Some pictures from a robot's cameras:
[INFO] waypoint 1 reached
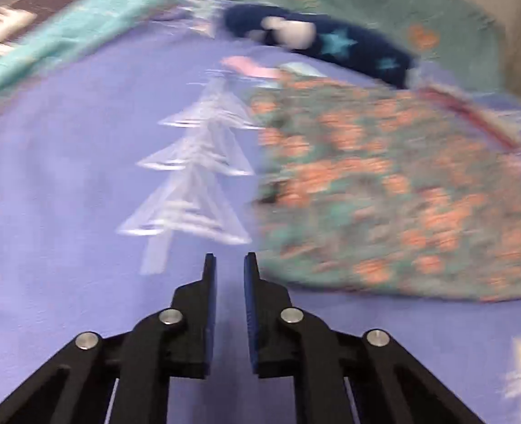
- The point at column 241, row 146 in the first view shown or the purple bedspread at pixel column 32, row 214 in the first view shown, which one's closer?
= purple bedspread at pixel column 32, row 214 in the first view shown
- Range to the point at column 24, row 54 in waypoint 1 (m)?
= 0.255
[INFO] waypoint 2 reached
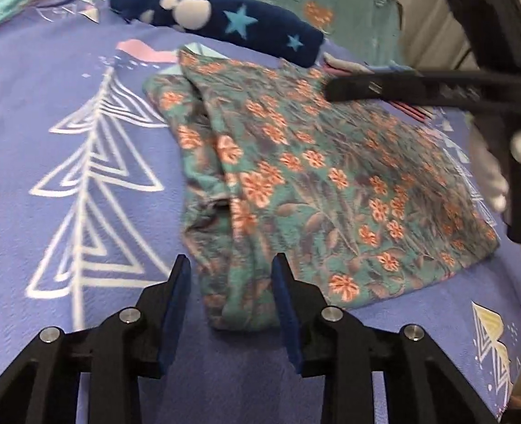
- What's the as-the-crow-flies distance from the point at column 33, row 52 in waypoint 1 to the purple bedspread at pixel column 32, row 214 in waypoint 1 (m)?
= 0.312
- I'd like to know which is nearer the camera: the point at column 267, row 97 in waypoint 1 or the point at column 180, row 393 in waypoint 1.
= point at column 180, row 393 in waypoint 1
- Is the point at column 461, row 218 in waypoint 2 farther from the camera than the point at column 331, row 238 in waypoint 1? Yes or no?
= Yes
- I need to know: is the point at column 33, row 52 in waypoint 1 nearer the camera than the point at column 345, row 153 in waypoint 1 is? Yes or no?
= No
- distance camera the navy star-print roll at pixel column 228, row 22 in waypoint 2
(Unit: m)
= 0.364
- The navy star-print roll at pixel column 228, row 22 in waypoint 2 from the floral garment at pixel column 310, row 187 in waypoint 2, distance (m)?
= 0.345
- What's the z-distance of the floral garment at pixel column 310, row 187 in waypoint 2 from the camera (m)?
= 0.176
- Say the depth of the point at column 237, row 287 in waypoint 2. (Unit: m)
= 0.119
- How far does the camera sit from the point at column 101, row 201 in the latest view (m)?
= 0.128
